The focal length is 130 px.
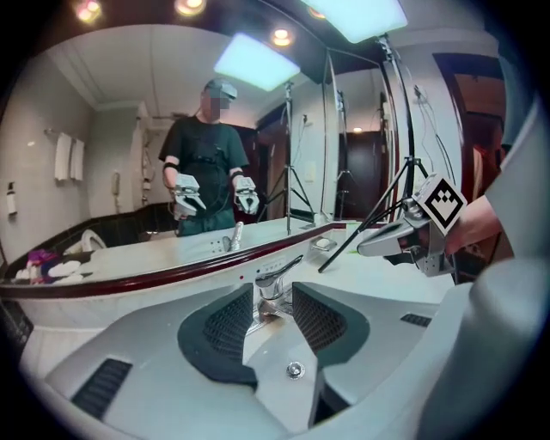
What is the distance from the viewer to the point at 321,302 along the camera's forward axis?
0.07 m

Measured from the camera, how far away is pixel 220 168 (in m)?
0.77

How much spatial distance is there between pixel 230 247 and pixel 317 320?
1.287ft

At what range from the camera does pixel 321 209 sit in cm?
93.9

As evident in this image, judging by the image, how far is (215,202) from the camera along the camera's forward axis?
0.78 metres

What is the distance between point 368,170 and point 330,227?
0.51m

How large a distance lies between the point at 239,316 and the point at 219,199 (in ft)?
2.64

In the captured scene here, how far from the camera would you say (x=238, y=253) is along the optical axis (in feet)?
1.03

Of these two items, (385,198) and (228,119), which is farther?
(228,119)

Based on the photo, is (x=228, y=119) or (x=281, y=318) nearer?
(x=281, y=318)

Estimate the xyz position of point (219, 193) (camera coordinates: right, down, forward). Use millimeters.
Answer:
(-340, -155, 788)

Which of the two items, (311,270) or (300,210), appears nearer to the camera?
(311,270)

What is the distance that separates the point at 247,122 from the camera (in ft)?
5.23

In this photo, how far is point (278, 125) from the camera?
1489 mm

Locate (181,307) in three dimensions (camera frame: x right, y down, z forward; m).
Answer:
(-0.056, 0.055, 0.061)

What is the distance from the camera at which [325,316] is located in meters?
0.07

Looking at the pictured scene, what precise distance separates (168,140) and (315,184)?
41.74 inches

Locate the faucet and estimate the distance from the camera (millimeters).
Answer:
(279, 278), 251 millimeters
